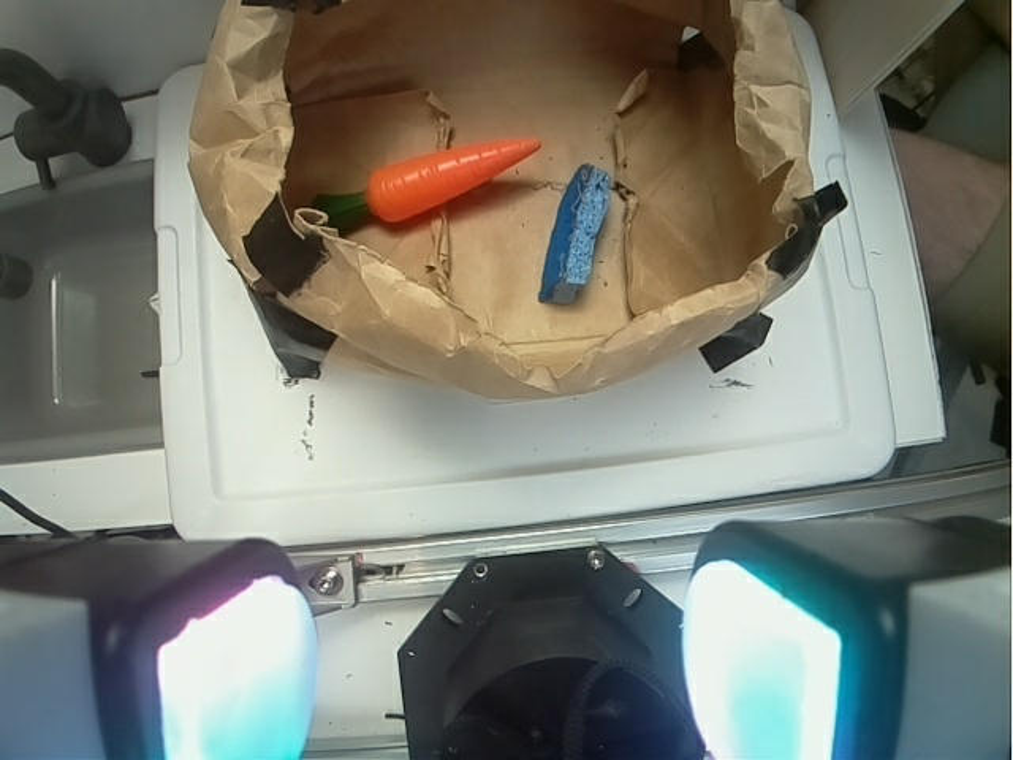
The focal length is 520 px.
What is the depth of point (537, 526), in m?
0.290
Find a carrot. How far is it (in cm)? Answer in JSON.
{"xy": [450, 176], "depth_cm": 27.8}
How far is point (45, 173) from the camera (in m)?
0.322
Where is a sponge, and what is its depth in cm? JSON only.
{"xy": [575, 233], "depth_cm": 27.9}
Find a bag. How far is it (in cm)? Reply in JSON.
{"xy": [475, 341], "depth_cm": 17.0}
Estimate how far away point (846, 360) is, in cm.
29.1
